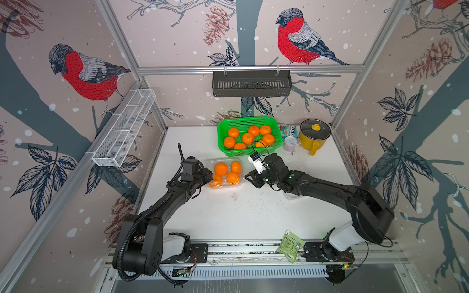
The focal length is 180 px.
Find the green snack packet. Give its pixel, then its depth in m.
(287, 130), 1.160 m
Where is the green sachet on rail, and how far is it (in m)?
(288, 246), 0.754 m
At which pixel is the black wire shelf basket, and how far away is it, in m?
(227, 83), 1.078 m
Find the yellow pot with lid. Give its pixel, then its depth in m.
(314, 132), 1.026 m
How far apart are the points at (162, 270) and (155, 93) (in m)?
0.911
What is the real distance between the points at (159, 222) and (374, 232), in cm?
52.6
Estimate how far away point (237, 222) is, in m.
0.832
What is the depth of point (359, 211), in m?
0.437
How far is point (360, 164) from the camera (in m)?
0.987
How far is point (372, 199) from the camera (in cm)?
46.2
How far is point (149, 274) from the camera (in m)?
0.411
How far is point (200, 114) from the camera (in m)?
1.202
